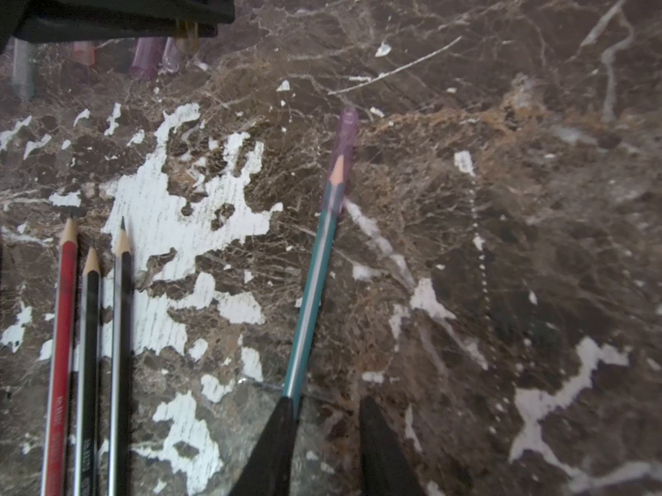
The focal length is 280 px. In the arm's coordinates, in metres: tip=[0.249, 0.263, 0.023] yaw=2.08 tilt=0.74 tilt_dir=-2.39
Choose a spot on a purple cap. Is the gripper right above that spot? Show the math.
Purple cap: at (346, 130)
Going straight down, the gripper lands at: (333, 401)
Error right in the image ≈ 0.006 m
Error up in the image ≈ 0.110 m
Image right, in the arm's axes = (cos(yaw), sin(yaw)) = (cos(2.08), sin(2.08)) = (-0.487, 0.873)
Image up, in the arm's axes = (-sin(yaw), cos(yaw)) = (-0.873, -0.487)
Move = error right × image right + error up × image up = 0.006 × (-0.487, 0.873) + 0.110 × (-0.873, -0.487) = (-0.099, -0.048) m
Target = tip + move = (0.249, 0.263) + (-0.099, -0.048) = (0.150, 0.215) m
Distance to move = √((-0.099)² + (-0.048)²) = 0.110 m
Lined up (within 0.02 m)? 0.110 ≥ 0.02, so no
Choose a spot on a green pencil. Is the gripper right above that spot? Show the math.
Green pencil: at (312, 283)
Going straight down, the gripper lands at: (333, 401)
Error right in the image ≈ -0.008 m
Error up in the image ≈ 0.043 m
Image right, in the arm's axes = (cos(yaw), sin(yaw)) = (cos(2.08), sin(2.08)) = (-0.487, 0.873)
Image up, in the arm's axes = (-sin(yaw), cos(yaw)) = (-0.873, -0.487)
Move = error right × image right + error up × image up = -0.008 × (-0.487, 0.873) + 0.043 × (-0.873, -0.487) = (-0.034, -0.028) m
Target = tip + move = (0.249, 0.263) + (-0.034, -0.028) = (0.215, 0.235) m
Distance to move = √((-0.034)² + (-0.028)²) = 0.044 m
Lined up (within 0.02 m)? 0.044 ≥ 0.02, so no
